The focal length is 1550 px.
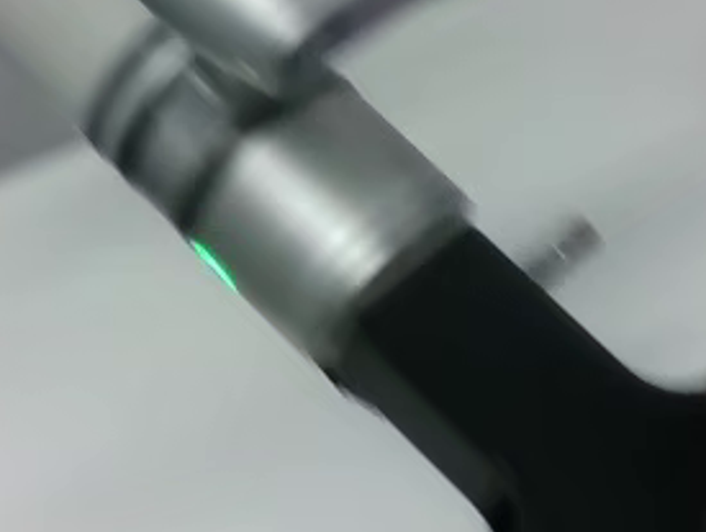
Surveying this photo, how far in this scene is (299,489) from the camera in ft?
1.654

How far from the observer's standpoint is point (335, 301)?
1.258 ft

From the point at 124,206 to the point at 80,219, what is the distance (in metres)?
0.021

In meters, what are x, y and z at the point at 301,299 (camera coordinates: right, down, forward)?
(-0.013, 0.008, 0.389)

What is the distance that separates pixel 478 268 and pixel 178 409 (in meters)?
0.204

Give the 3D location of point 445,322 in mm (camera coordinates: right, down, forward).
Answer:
(22, 14, 377)

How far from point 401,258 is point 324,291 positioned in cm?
2.1

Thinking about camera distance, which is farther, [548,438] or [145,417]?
[145,417]

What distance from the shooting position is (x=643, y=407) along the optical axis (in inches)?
14.70

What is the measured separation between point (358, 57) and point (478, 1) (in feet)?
0.209

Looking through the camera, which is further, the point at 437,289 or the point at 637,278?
the point at 637,278

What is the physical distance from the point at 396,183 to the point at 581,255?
0.595ft

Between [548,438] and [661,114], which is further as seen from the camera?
[661,114]

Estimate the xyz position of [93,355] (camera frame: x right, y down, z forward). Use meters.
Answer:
(-0.101, 0.035, 0.601)

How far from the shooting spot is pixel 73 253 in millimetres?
668

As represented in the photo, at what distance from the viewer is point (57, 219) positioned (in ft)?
2.281

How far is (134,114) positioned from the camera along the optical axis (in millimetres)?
405

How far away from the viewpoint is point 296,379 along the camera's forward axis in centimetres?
54.9

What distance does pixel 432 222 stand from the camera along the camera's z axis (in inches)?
15.18

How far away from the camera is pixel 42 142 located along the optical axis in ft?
2.906

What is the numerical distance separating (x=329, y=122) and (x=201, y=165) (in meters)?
0.035
